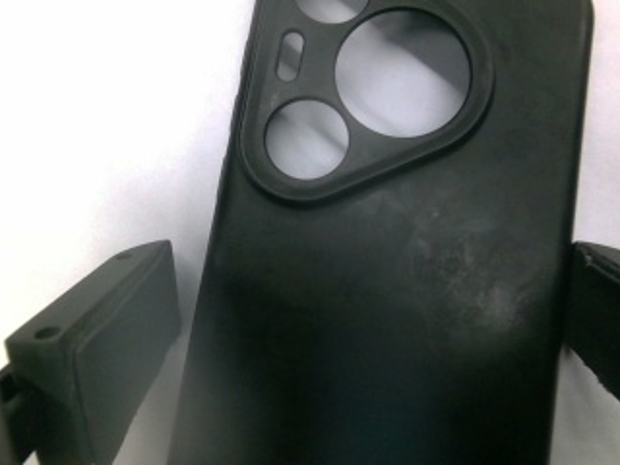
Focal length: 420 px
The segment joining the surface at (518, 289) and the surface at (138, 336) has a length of 7.1 cm.
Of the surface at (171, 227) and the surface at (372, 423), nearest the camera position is the surface at (372, 423).
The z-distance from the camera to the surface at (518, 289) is 8.0 cm.
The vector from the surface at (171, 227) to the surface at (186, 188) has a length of 1.0 cm.
